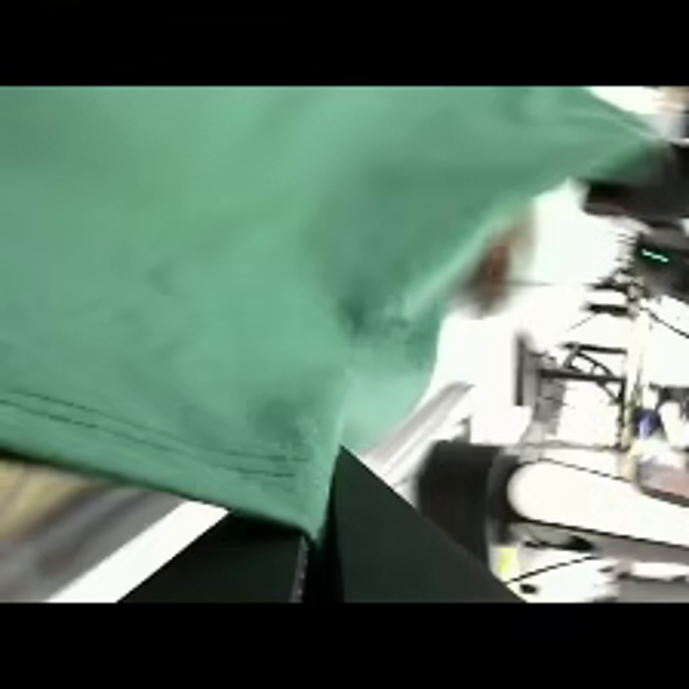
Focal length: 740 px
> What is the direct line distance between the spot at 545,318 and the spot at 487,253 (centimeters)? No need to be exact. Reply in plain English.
The 3D distance between the spot at 545,318 and the spot at 487,253 comes to 11cm.
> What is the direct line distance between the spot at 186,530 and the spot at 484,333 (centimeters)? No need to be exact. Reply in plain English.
The 3D distance between the spot at 186,530 and the spot at 484,333 comes to 56cm.
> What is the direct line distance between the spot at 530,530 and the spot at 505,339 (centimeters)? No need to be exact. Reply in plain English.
The 3D distance between the spot at 530,530 and the spot at 505,339 comes to 39cm.
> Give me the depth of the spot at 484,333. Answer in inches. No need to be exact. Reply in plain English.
From the lens, the spot at 484,333 is about 35in away.
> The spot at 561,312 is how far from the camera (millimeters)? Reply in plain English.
The camera is separated from the spot at 561,312 by 881mm.
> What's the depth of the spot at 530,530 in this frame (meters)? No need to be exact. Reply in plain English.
The spot at 530,530 is at a depth of 0.64m.
